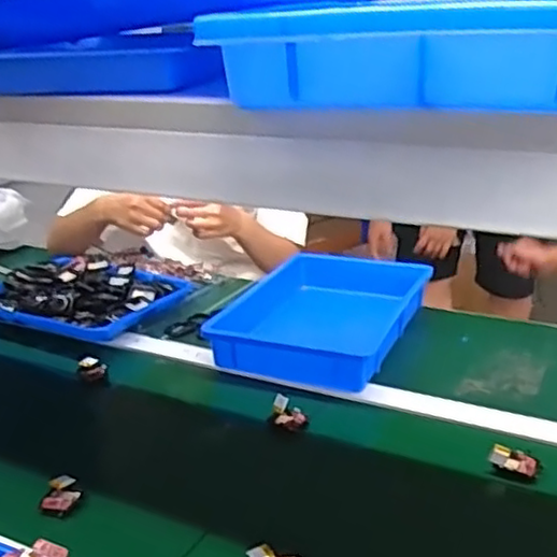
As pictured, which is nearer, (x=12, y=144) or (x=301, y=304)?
(x=12, y=144)

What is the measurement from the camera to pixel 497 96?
1.071ft

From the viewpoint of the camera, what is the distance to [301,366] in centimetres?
91.1

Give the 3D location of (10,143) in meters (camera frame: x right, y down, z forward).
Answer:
(-0.174, -0.086, 0.476)

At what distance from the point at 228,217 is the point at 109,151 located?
2.659ft

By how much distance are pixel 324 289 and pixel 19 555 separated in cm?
73.3

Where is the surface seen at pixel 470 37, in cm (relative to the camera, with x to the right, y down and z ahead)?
(8.2, -10.1, 32.0)

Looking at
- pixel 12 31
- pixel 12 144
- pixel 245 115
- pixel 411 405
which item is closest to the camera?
pixel 245 115

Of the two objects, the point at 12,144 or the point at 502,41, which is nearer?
the point at 502,41

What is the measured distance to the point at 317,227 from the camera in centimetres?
265.9

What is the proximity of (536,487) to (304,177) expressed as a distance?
49.7 cm

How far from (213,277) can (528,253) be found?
0.66 metres

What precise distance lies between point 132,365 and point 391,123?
964 millimetres

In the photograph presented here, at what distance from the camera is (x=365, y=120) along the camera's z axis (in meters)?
0.36

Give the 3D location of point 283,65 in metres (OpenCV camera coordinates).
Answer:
(0.002, -0.099, 0.351)

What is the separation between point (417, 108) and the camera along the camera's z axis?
1.125 feet

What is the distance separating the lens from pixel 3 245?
1430mm

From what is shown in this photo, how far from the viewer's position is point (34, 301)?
111.2cm

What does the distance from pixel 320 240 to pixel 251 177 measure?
7.438 feet

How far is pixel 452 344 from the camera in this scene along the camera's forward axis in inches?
39.68

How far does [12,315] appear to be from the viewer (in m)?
1.10

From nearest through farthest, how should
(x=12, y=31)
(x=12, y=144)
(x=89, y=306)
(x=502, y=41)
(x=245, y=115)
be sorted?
(x=502, y=41) → (x=245, y=115) → (x=12, y=144) → (x=12, y=31) → (x=89, y=306)
